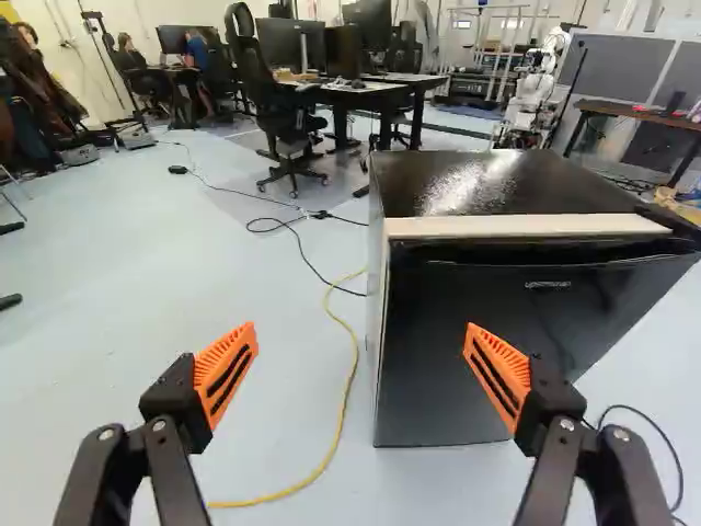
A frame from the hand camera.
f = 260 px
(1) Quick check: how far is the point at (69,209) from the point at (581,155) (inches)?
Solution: 200.9 in
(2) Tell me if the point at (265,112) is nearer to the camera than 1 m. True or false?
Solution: false
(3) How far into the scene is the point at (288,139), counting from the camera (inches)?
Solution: 75.8 in
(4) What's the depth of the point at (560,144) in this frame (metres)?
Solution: 2.803 m
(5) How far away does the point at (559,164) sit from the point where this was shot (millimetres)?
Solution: 581 mm
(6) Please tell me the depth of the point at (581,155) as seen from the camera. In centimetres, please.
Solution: 291.3 cm
